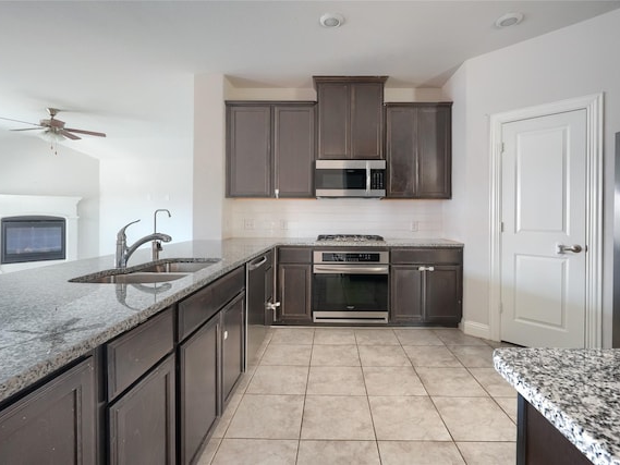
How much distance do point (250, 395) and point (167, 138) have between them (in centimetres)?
541

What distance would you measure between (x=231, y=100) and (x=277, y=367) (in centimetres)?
275

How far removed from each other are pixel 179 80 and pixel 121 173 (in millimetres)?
4364

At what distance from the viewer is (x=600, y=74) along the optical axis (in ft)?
7.95

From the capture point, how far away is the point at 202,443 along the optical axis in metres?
1.39

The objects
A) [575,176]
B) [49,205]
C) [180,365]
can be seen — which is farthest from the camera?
[49,205]

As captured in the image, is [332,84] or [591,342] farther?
[332,84]

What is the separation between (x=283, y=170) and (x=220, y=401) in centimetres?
238

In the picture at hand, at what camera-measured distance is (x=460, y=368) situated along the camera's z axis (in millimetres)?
2394

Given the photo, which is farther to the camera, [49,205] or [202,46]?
[49,205]

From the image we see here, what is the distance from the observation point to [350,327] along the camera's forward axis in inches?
127

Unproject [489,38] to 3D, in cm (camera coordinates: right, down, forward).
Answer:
(153, -166, 270)

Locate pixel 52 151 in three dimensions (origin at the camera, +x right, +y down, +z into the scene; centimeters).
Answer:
(-551, -172, 638)

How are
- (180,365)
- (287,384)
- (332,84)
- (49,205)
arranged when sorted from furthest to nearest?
(49,205)
(332,84)
(287,384)
(180,365)

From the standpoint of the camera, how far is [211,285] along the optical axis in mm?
1482

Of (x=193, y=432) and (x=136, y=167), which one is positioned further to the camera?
(x=136, y=167)

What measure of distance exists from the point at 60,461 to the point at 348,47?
3157 mm

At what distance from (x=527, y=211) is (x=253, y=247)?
7.85 feet

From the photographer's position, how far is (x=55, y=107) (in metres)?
4.21

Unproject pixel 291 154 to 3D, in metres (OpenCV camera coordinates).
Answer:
(-0.21, -0.86, 3.38)

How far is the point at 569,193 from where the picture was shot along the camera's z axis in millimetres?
2550

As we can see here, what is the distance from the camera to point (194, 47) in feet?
8.99

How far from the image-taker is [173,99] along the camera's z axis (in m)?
4.00
